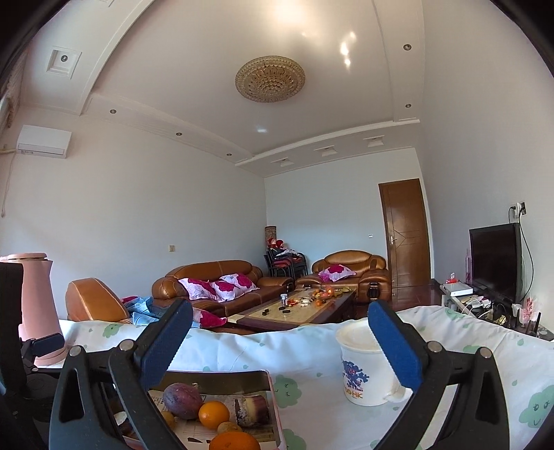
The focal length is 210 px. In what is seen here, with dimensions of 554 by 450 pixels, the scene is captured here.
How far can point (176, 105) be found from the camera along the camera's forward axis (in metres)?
2.127

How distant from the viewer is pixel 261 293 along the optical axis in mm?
2967

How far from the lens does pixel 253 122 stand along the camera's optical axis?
2.874m

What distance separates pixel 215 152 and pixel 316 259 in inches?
116.02

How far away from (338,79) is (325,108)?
0.647 meters

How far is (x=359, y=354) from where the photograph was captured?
19.3 cm

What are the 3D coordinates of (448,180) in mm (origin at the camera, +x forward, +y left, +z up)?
(2097, -2265, 777)

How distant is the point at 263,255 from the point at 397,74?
420.3 centimetres

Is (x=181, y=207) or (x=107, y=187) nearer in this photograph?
(x=107, y=187)

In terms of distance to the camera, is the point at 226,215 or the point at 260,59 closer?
the point at 260,59

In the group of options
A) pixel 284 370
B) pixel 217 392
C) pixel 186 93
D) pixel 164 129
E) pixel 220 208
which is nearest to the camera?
pixel 217 392

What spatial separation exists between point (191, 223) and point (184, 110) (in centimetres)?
173.2

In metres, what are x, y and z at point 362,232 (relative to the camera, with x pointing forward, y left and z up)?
(4.047, -1.661, 0.116)

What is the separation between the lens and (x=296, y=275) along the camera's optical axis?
4.107 meters

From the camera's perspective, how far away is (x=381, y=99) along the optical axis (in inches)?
90.29

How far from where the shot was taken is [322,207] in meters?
4.450

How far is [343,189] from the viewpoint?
4267 millimetres
